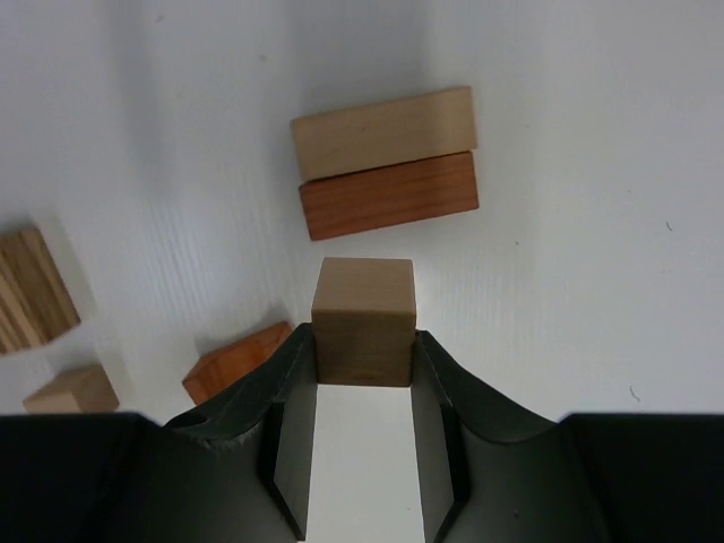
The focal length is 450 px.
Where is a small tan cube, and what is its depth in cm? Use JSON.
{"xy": [363, 308], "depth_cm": 12.8}
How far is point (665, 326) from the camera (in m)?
0.262
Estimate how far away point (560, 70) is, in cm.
22.2
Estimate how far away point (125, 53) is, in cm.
21.8
